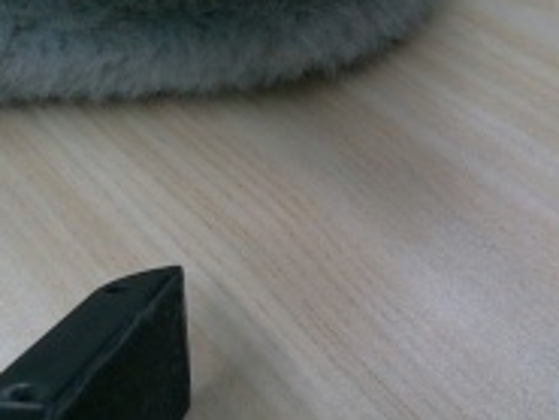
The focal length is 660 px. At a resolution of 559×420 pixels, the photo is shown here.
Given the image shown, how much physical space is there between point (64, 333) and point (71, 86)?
76 millimetres

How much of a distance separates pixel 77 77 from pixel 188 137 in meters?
0.02

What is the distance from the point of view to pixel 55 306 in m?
0.12

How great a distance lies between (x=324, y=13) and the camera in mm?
131

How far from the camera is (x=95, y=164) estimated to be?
132mm

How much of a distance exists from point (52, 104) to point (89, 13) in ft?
0.07

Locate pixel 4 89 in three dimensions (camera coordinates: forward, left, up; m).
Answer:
(0.137, 0.052, 0.023)

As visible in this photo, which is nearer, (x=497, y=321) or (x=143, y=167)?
(x=497, y=321)

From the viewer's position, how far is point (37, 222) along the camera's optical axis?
0.13 m

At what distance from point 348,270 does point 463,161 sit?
3.2 cm

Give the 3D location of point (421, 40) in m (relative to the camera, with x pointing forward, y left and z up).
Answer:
(0.141, -0.031, 0.036)

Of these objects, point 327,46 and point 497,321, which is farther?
point 327,46

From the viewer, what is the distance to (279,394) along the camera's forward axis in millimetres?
103

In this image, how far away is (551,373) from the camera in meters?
0.10

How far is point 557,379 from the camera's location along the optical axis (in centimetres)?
9.8

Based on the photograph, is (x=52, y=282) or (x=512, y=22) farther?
(x=512, y=22)

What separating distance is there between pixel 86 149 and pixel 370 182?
0.06m

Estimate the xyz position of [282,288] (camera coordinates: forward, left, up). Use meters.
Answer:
(0.113, -0.001, -0.014)

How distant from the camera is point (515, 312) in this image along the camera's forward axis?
10.5cm

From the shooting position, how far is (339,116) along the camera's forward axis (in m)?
0.13

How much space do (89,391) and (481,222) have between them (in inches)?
3.00
